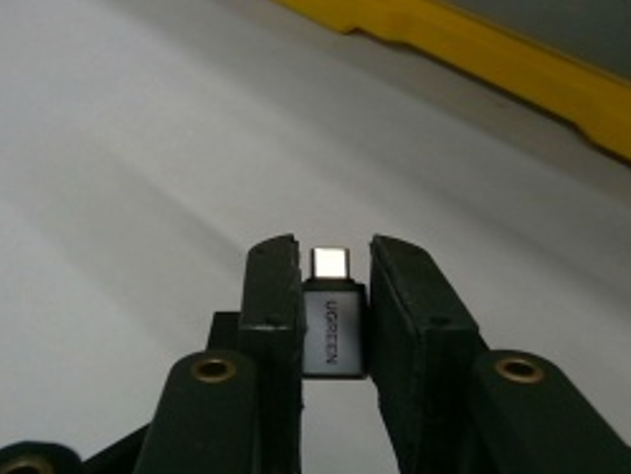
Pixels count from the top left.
[request] Give me the range from the camera to the point at (231, 133). Use centimeters.
[reply] 22.0 centimeters
[request] In this photo, does the small dark adapter seen at (333, 328) lie less than 10 centimeters from the point the shot was taken from?
[reply] yes
[request] Along the viewing direction, how far away is the point at (125, 62)? Use centimeters.
[reply] 24.6 centimeters
[request] Would you say the point at (406, 302) is behind the point at (229, 239), depth-wise, from the camera's view?
[reply] no
[request] Say the depth of the point at (447, 160). Use centimeters.
[reply] 21.1 centimeters
[request] How far from the camera would you say the point at (193, 262) is? Use centimeters.
[reply] 18.6 centimeters
[request] What's the range from the camera to the point at (150, 252)? Use centimeters.
[reply] 18.8 centimeters
[request] How far are the point at (229, 239) and the small dark adapter seen at (333, 328) from each other? Use centimeters.
[reply] 11.8 centimeters
